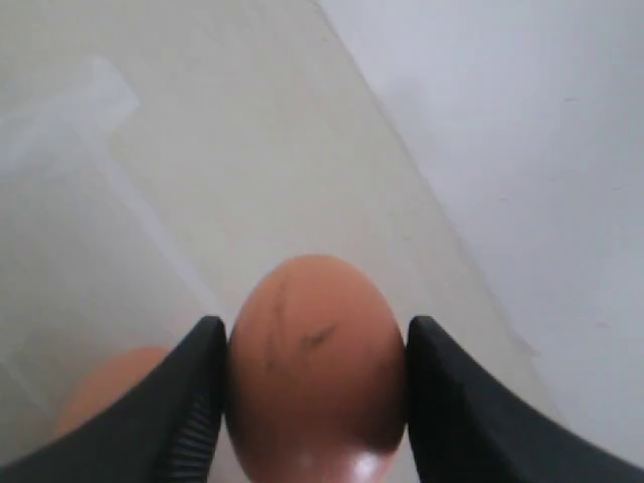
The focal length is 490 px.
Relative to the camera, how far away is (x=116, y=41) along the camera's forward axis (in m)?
0.245

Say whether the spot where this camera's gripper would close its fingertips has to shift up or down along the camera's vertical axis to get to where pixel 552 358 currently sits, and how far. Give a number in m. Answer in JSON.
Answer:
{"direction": "down", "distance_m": 0.083}

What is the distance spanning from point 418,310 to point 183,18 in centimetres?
23.0

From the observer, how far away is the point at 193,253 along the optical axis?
9.24 inches

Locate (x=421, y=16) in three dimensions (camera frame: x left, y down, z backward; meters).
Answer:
(-0.065, -0.134, -0.325)

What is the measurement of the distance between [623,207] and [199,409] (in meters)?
0.316

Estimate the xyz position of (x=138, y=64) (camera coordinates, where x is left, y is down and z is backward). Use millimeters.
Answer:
(91, -78, -250)

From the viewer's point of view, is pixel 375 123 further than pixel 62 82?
Yes

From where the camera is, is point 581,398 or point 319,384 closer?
point 319,384

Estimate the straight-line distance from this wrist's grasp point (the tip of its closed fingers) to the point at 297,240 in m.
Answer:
0.163

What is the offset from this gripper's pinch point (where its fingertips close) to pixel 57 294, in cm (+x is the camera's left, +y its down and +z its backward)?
(10.0, -0.4, -7.1)

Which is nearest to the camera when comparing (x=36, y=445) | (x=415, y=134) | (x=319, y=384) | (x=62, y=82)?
(x=319, y=384)

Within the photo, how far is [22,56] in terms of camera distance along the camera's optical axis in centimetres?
21.2

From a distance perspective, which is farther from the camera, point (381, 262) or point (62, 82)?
point (381, 262)

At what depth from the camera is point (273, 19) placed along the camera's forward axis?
0.327m

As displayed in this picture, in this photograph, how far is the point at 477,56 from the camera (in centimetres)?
31.9

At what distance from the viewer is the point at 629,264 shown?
0.337 metres

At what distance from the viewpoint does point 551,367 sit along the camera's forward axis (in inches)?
16.73

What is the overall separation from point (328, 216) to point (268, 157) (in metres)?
0.052

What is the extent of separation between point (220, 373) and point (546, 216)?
1.012 feet

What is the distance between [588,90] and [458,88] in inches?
3.10

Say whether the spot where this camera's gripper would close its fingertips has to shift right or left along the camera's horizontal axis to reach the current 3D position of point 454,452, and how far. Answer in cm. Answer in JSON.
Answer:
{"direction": "right", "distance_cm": 2.4}

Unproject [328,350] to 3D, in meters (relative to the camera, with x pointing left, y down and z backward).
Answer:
(-0.002, 0.025, -0.096)

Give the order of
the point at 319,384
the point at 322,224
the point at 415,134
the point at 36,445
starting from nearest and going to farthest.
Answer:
the point at 319,384, the point at 36,445, the point at 322,224, the point at 415,134

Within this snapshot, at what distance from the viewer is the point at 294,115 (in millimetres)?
311

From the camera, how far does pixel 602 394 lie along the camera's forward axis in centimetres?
41.0

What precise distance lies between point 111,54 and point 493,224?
28.4 centimetres
